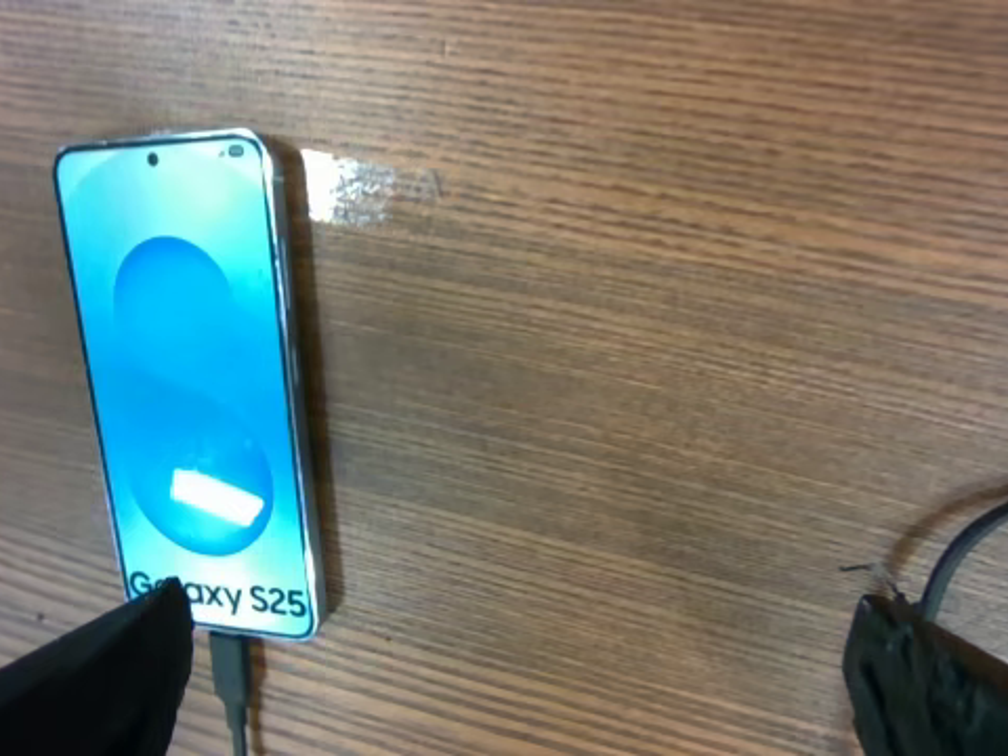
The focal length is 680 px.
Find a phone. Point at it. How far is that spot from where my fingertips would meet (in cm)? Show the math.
Where the fingertips would meet: at (519, 626), depth ≈ 9.5 cm
Phone: at (171, 200), depth ≈ 18.1 cm
Forward = object depth - fingertip depth = 18.1 - 9.5 = 8.6 cm
Right of the fingertips ≈ -9.3 cm
Down from the fingertips ≈ -8.2 cm
Total distance = √(forward² + right² + down²) = √(8.6² + (-9.3)² + (-8.2)²) = 15.1 cm
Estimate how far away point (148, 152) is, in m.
0.179
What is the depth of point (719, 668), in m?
0.187
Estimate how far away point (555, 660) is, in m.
0.197
